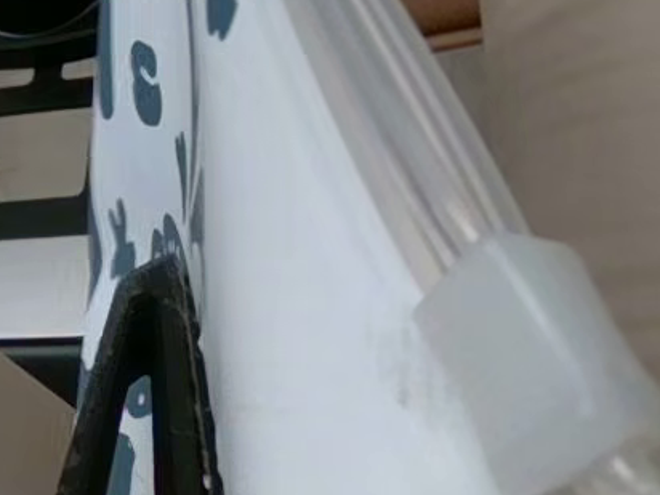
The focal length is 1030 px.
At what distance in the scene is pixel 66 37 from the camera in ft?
1.72

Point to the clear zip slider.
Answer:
(526,362)

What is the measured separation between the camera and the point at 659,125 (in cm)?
26.3

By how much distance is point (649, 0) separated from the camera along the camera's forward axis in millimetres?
280

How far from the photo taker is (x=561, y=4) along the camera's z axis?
0.955ft

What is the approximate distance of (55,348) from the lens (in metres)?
0.45

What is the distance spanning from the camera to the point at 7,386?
0.31 m

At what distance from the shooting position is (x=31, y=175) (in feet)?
1.67

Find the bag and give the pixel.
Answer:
(346, 420)
